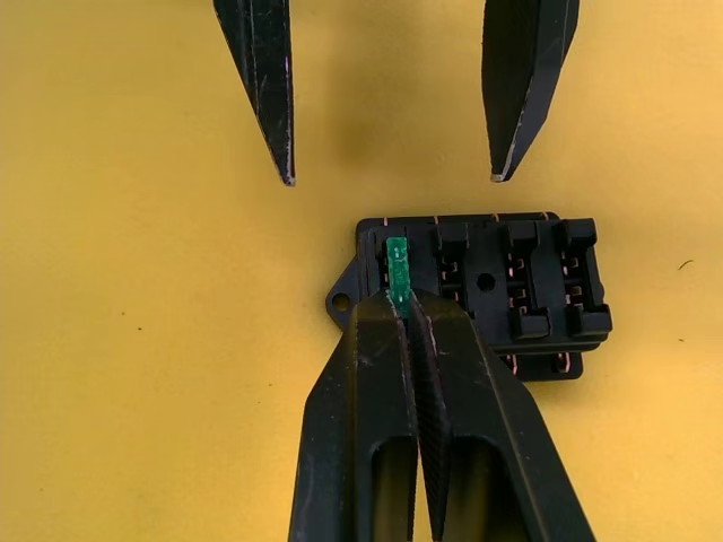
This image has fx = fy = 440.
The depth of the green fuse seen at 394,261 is 11 centimetres.
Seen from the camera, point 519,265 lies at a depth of 13 centimetres.
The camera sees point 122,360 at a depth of 12 centimetres.
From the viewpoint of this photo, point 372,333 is 7 centimetres away.
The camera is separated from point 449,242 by 12 centimetres.
